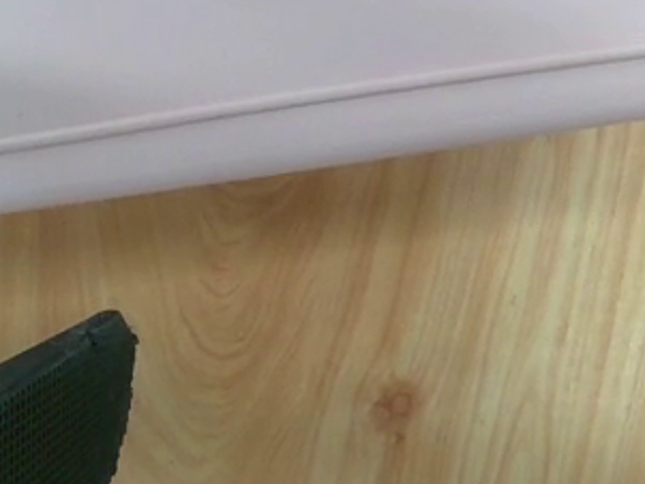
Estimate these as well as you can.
<question>whether pixel x=172, y=476 is farther from the viewer than pixel x=63, y=410</question>
<answer>Yes.</answer>
<question>distance from camera to pixel x=388, y=467?</question>
<answer>Roughly 0.246 m.</answer>
<question>How far do you reckon pixel x=275, y=298 is from pixel x=388, y=467?</question>
<answer>Roughly 0.054 m.</answer>
<question>Taking 0.4 m as the threshold, is pixel x=592, y=61 beyond it from the camera?</question>
<answer>No.</answer>
